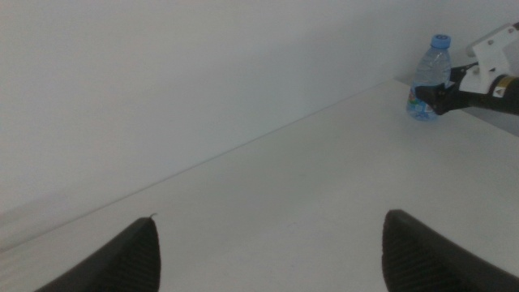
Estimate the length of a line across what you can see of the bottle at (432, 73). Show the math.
Real size ≈ 15.9 cm
Edges: (419, 119), (445, 34)
Size in pixels = √((445 − 419)² + (119 − 34)²) = 89 px
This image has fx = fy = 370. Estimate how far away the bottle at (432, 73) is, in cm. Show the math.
Depth = focal length × real size ÷ size in pixels = 370 × 15.9 ÷ 89 = 66.1 cm
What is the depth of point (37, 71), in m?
0.453
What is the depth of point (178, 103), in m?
0.587
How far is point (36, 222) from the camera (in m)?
0.561
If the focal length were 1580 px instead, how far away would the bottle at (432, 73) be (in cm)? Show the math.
Depth = focal length × real size ÷ size in pixels = 1580 × 15.9 ÷ 89 = 282.3 cm
